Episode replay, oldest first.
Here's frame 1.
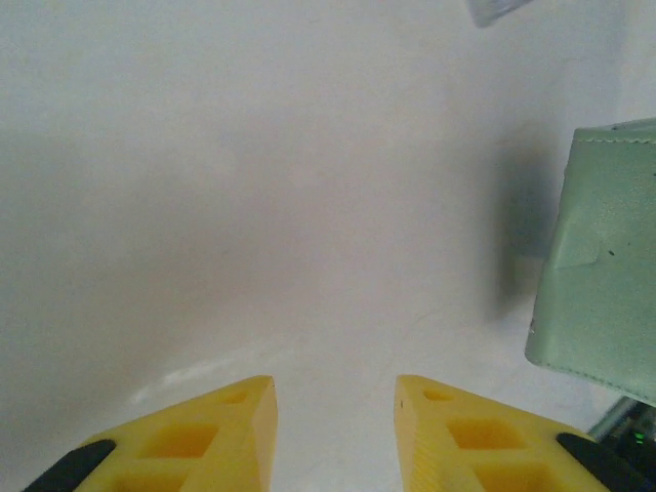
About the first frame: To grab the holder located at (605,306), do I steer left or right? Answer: right
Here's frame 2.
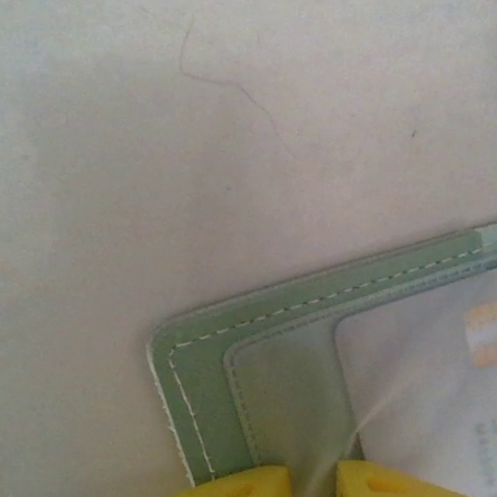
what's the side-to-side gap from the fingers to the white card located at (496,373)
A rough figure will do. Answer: right by 3cm
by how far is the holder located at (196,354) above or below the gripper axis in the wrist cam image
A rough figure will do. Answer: up by 3cm
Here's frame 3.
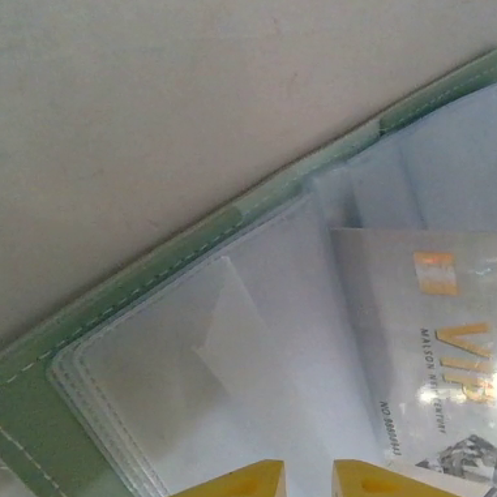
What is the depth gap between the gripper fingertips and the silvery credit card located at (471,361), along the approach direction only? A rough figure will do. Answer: 3cm
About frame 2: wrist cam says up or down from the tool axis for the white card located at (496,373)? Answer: up
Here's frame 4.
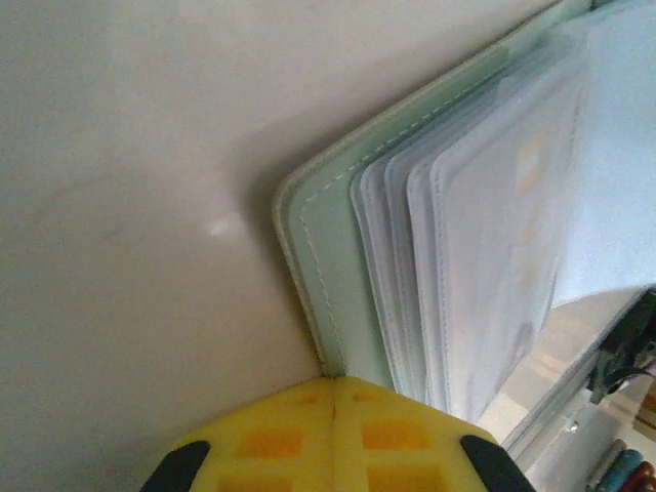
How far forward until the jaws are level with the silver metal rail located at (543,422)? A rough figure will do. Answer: 11cm
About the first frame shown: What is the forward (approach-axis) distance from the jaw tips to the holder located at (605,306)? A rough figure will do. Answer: 6cm
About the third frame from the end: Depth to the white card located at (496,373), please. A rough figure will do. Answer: 9cm
